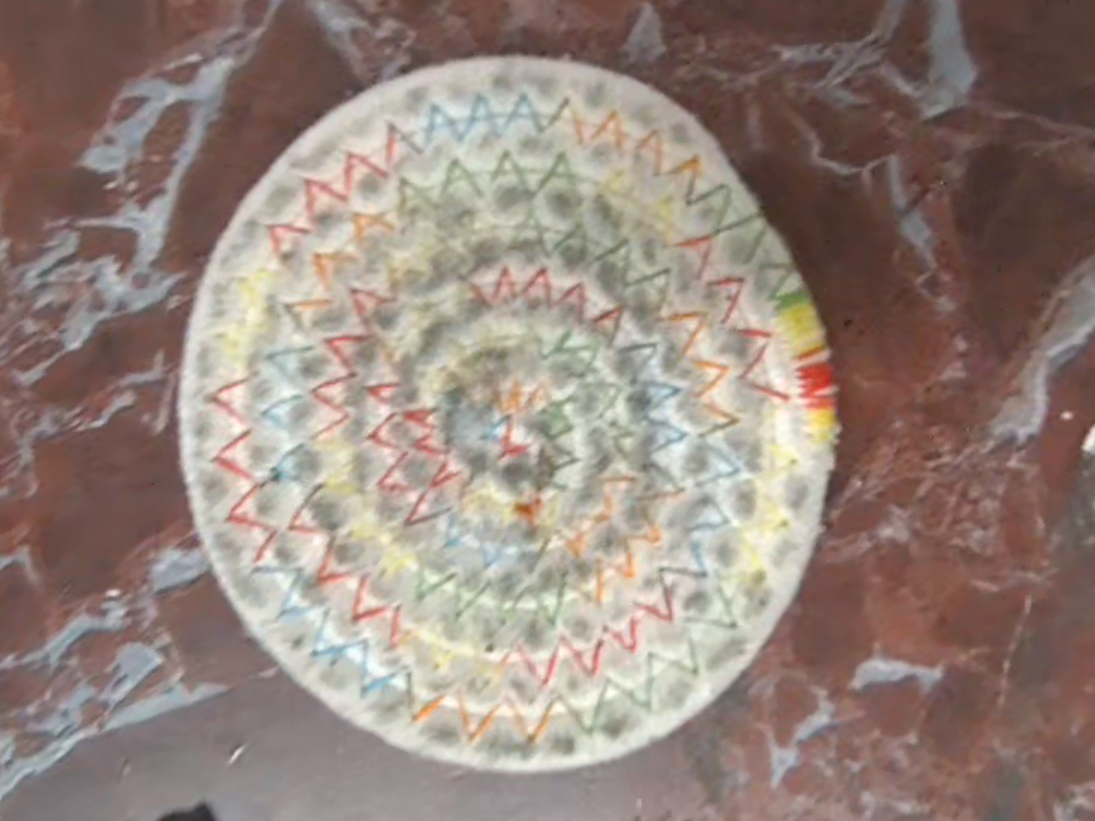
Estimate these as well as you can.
Could you tell me the width of the cream coaster, in cm?
Answer:
Just about 10.3 cm.
So how far away from us is the cream coaster in this picture, in cm?
Answer:
The depth is 16.2 cm.
